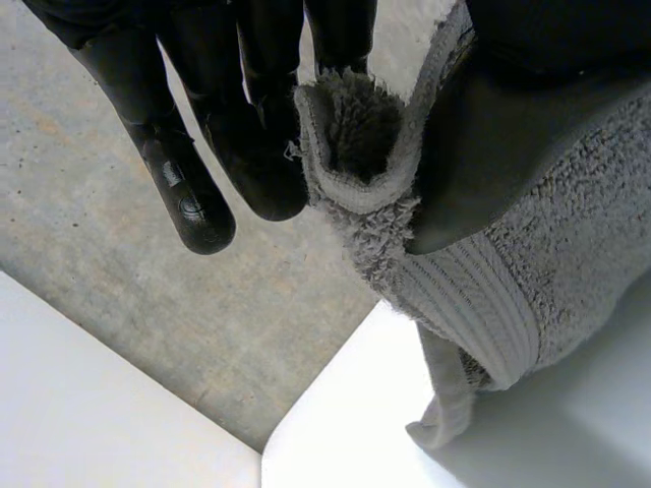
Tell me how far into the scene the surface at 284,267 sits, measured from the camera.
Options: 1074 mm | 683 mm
683 mm

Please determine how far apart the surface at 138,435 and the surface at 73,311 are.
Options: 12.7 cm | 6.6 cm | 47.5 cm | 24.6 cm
24.6 cm

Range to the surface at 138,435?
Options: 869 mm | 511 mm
511 mm

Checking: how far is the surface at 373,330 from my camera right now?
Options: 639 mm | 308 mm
639 mm

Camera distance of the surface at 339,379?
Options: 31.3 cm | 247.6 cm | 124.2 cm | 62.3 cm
62.3 cm

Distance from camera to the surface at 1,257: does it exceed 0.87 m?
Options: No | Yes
No

